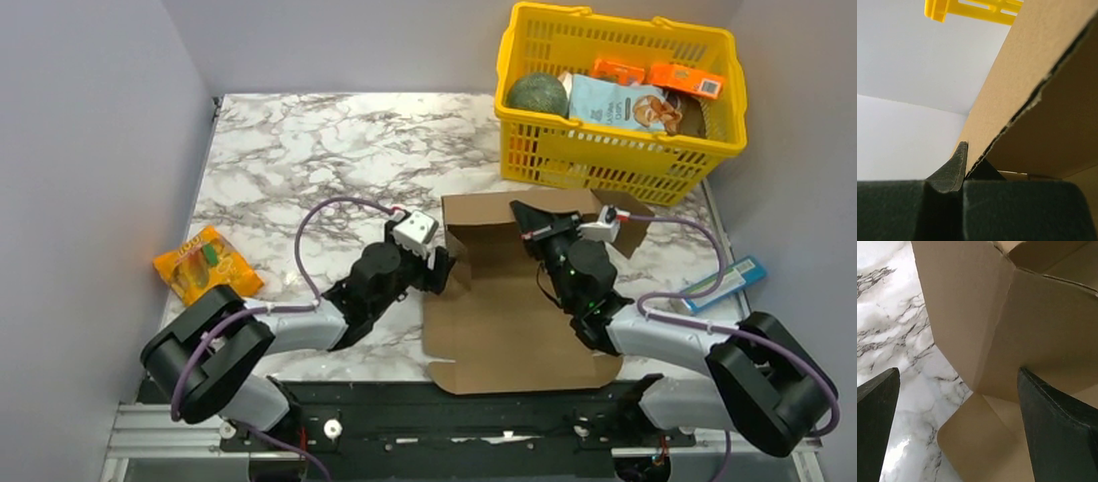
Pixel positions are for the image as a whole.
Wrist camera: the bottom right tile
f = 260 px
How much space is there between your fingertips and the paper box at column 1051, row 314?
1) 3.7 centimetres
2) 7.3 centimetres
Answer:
2)
